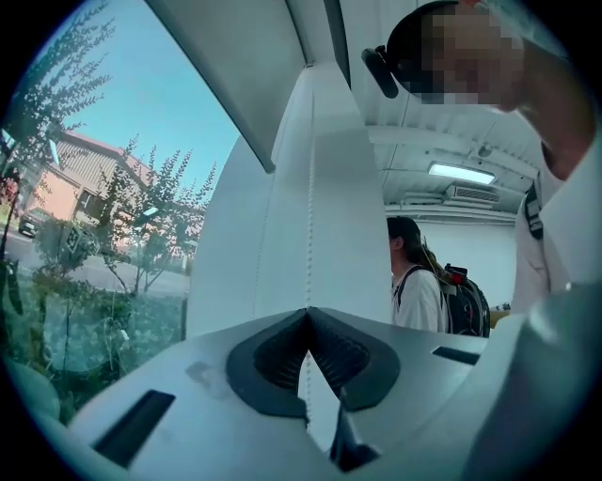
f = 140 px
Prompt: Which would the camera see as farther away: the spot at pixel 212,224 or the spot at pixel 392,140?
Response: spot at pixel 392,140

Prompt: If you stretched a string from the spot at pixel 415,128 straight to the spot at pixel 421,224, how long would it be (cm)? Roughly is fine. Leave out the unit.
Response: 178

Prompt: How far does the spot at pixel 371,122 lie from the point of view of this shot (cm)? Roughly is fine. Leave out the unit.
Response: 113

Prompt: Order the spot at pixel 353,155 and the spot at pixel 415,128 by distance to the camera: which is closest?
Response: spot at pixel 353,155

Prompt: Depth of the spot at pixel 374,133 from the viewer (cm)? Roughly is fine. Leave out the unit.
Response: 116

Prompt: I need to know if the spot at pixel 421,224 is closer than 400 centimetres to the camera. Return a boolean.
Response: true

